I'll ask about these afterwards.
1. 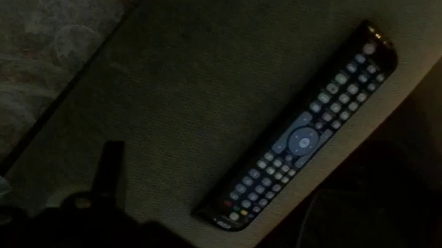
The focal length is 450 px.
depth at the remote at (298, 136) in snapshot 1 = 0.359 m
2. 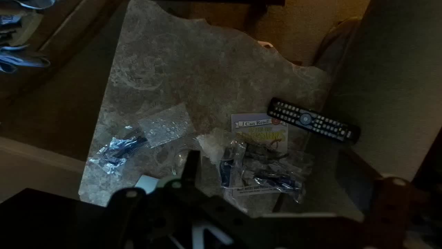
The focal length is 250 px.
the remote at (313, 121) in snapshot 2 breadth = 0.047 m
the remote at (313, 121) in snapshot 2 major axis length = 0.216 m
